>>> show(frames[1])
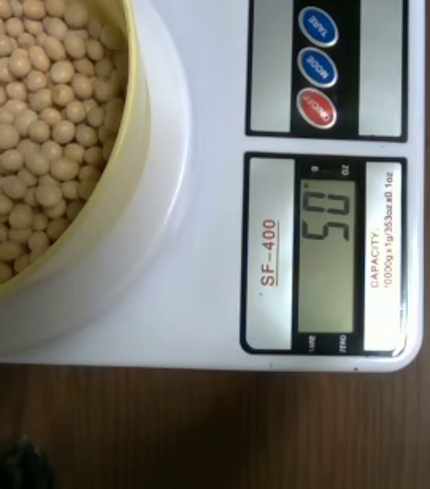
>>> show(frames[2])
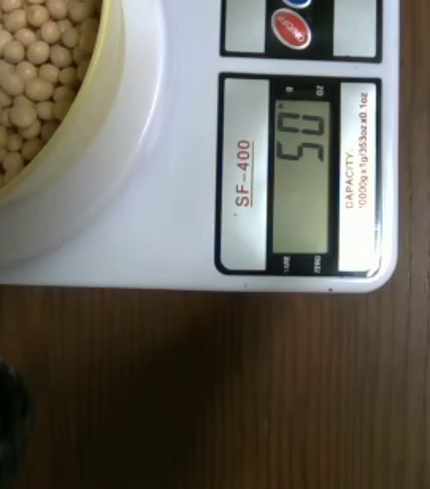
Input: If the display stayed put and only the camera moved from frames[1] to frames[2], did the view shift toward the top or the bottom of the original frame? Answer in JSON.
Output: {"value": "the bottom"}
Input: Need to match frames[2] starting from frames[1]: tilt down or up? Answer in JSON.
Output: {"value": "down"}
